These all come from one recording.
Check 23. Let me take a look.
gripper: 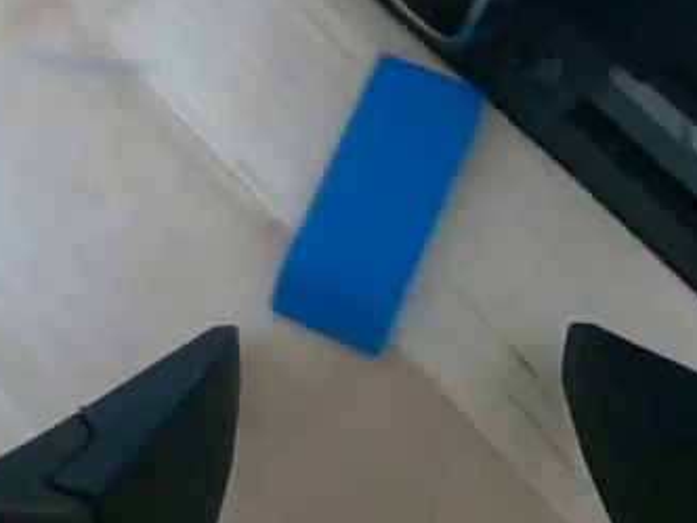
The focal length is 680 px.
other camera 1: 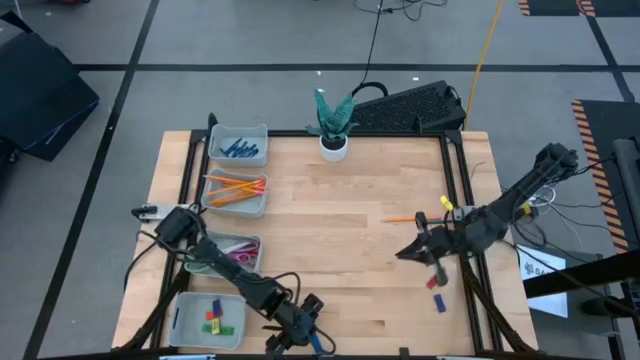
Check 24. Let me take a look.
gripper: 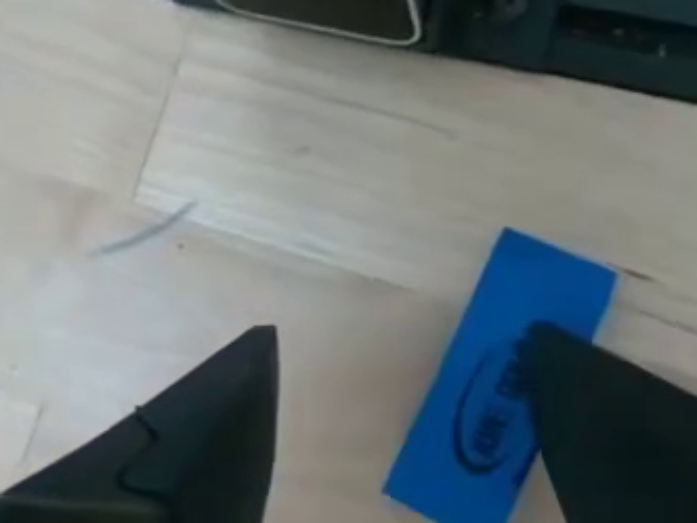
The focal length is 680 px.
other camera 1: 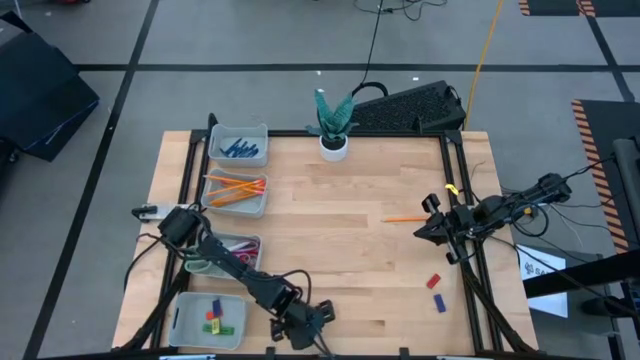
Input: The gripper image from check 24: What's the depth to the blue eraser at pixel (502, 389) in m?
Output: About 0.115 meters.
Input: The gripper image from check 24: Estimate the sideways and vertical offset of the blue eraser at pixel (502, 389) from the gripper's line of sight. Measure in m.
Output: 0.017 meters right, 0.008 meters down.
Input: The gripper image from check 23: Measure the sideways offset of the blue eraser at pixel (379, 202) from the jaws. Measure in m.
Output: 0.004 meters left.
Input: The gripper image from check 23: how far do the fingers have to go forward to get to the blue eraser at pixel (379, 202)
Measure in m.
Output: About 0.017 meters.
